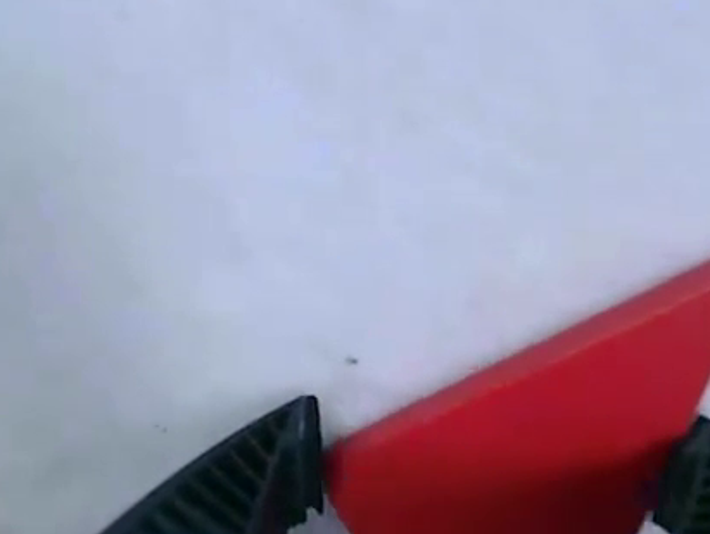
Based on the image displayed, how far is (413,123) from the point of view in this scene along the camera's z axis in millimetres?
108

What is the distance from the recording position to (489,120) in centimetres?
10.7

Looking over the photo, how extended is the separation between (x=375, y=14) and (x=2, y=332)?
75mm

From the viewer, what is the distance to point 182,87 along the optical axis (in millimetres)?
111

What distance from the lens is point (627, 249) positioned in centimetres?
10.9

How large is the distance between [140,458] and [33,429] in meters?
0.018

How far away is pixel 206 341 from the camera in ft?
0.396

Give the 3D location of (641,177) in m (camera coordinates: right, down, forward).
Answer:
(0.039, -0.012, 0.106)

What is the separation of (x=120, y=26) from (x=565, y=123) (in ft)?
0.204

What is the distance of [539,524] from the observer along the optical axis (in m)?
0.119

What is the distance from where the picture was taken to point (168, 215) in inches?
4.58

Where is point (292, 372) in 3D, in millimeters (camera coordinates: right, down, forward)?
(-10, 16, 120)

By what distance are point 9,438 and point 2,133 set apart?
0.050m

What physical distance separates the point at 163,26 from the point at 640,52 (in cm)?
6.4

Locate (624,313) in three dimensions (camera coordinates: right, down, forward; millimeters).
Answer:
(38, 7, 108)

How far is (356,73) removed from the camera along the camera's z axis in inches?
4.23

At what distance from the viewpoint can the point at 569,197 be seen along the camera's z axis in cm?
10.8

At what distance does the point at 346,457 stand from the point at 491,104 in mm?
55
